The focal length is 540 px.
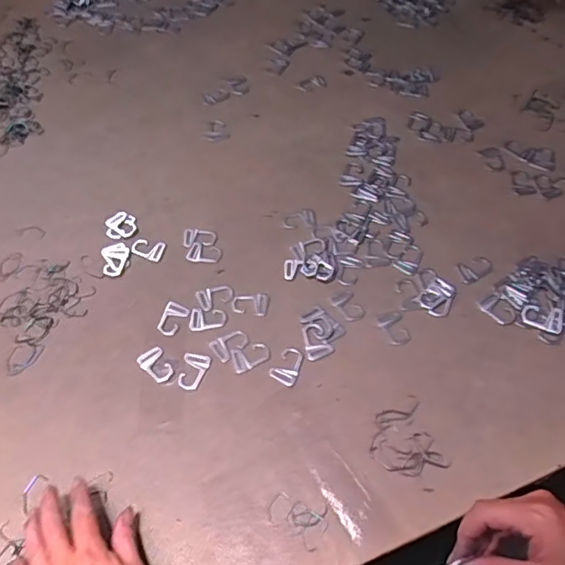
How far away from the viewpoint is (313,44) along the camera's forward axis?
926 mm

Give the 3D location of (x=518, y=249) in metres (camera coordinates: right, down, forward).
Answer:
(0.289, -0.041, 0.666)

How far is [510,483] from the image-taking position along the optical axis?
51.8 centimetres

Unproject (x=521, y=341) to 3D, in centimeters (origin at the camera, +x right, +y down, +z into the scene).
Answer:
(26.6, 6.6, 60.4)

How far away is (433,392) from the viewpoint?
0.575m

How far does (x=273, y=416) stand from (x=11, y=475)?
27.1 centimetres

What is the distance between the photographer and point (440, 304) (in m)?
0.630

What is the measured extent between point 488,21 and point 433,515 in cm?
83.5

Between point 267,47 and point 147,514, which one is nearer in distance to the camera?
point 147,514

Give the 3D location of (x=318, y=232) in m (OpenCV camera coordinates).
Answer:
(0.046, -0.064, 0.696)

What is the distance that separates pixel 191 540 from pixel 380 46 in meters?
0.793

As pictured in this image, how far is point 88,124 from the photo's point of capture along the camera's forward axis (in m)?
0.842

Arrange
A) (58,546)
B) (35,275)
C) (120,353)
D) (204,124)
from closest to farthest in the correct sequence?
(58,546)
(120,353)
(35,275)
(204,124)

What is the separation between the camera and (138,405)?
1.912 feet

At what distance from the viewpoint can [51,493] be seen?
0.496 m

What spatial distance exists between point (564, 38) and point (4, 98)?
958 millimetres

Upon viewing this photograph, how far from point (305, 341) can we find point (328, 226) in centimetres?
16.8

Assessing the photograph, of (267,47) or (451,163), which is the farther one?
(267,47)

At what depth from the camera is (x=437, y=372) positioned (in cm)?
58.9

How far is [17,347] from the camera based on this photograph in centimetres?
62.6

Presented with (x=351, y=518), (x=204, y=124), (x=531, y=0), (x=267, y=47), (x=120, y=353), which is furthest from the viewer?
(x=531, y=0)

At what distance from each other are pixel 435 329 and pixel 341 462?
18.7cm

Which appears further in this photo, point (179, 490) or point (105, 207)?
point (105, 207)
